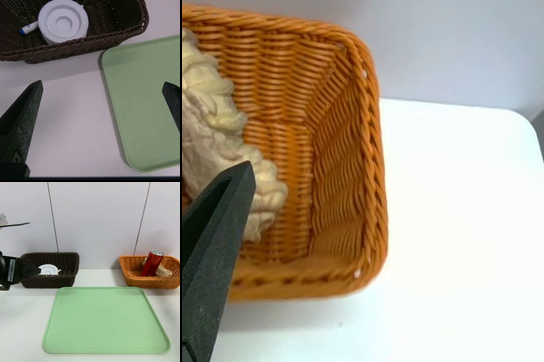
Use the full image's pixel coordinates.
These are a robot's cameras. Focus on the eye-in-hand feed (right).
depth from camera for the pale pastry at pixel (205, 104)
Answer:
0.256 m
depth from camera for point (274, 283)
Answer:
0.227 m
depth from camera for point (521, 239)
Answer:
0.375 m
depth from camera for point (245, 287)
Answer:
0.223 m
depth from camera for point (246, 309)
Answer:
0.301 m
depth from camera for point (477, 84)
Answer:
0.400 m
